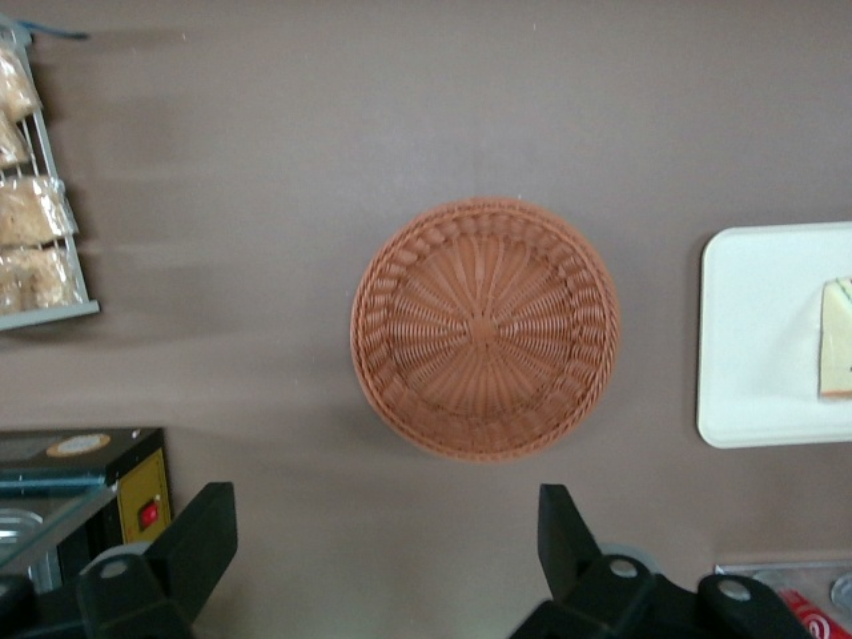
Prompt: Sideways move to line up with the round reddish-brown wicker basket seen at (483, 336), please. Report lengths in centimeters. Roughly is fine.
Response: 8 centimeters right

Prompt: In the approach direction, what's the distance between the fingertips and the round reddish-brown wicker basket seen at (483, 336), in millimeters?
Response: 440 millimeters

